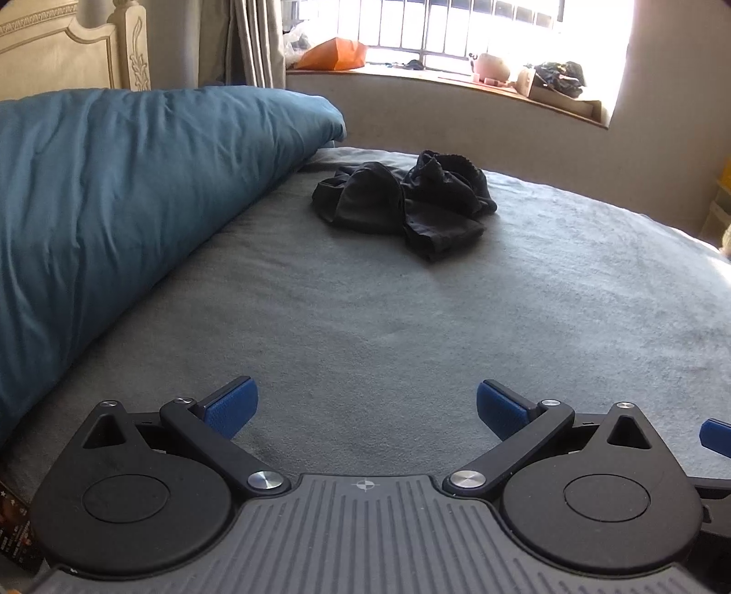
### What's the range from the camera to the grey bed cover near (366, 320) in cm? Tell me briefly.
Looks like 35.5 centimetres.

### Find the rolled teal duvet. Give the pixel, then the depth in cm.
(114, 206), 27.2 centimetres

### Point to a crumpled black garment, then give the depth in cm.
(402, 201), 47.1 centimetres

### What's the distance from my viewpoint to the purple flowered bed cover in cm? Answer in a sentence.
No purple flowered bed cover in view, so I can't say.

